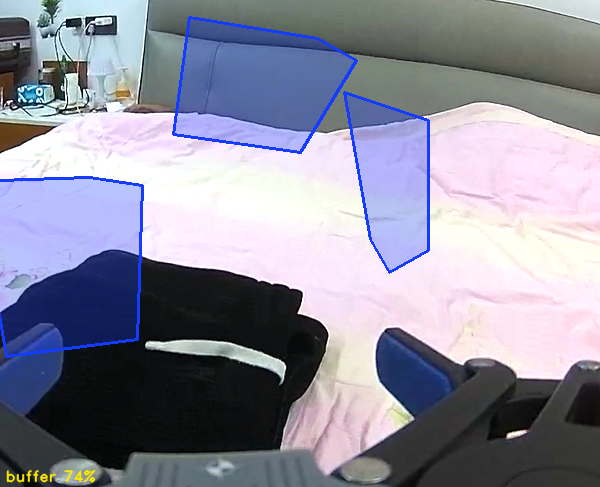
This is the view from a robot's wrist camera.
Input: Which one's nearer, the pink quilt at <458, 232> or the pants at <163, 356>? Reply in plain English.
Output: The nearer one is the pants.
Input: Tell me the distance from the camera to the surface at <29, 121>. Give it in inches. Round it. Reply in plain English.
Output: Estimated at 64 in.
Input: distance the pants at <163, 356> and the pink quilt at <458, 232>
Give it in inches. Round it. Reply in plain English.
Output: Close to 25 in.
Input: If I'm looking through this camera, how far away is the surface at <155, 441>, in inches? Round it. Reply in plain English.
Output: It's roughly 14 in from the lens.
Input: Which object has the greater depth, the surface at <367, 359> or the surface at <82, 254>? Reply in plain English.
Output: The surface at <82, 254>, I'd say.
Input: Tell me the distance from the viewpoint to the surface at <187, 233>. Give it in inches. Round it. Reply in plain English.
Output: That's 32 in.
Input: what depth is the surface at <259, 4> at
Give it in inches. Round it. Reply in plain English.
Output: Around 61 in.
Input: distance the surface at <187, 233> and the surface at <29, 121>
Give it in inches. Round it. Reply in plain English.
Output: roughly 49 in
